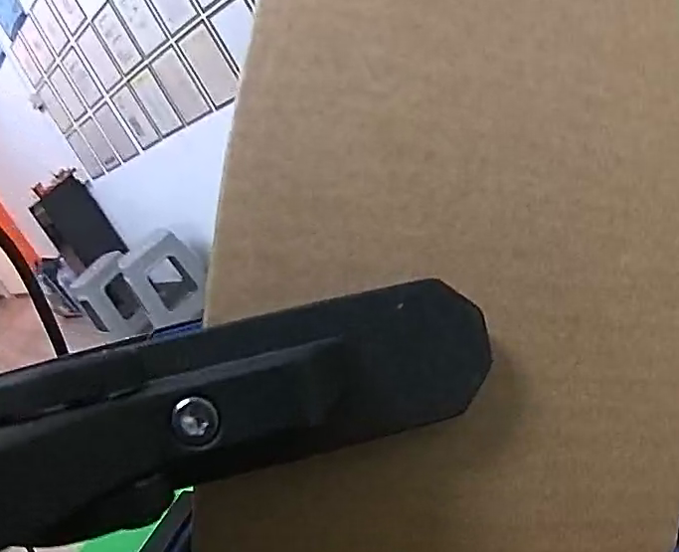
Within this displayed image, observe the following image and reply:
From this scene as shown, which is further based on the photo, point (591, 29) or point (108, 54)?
point (108, 54)

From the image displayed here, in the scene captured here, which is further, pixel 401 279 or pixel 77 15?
pixel 77 15

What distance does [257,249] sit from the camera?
0.301ft

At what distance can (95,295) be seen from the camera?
349.4 centimetres

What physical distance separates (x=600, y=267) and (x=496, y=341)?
21 mm

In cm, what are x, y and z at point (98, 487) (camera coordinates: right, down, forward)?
(-2.9, 2.4, 6.6)

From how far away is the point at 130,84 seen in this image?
2.82 m

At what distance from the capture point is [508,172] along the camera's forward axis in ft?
0.30

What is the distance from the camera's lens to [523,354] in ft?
0.29

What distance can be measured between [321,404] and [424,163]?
0.132 feet

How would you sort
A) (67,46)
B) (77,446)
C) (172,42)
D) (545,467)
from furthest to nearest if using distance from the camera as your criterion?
(67,46)
(172,42)
(545,467)
(77,446)

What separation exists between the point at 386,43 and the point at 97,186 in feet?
13.67

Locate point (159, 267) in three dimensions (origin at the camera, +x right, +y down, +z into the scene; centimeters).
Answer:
(-102.0, -6.1, 336.6)

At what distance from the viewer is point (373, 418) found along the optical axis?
80mm

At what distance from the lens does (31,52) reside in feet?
10.85

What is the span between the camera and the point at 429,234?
91 mm

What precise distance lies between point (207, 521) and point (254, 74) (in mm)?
70

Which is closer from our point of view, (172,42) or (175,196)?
(172,42)

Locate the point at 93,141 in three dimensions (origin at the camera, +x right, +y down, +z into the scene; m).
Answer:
(-1.516, -0.831, 3.487)

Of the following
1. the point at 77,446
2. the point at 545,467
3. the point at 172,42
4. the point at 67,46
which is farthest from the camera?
the point at 67,46

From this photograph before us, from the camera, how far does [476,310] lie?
85 mm
